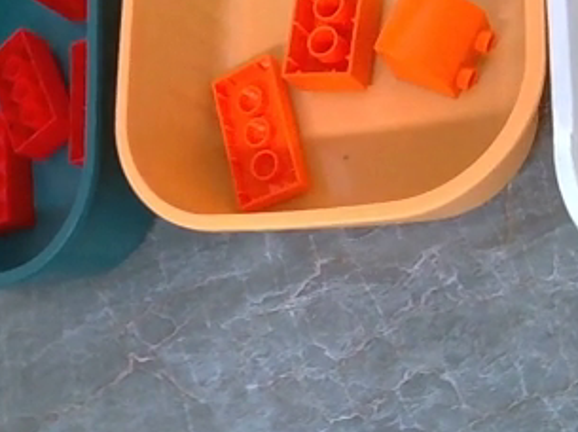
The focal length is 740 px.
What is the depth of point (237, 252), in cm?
33.9
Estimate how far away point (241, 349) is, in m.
0.329
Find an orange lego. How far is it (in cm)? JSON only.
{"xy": [256, 114], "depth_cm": 32.8}
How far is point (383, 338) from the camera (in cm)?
29.9
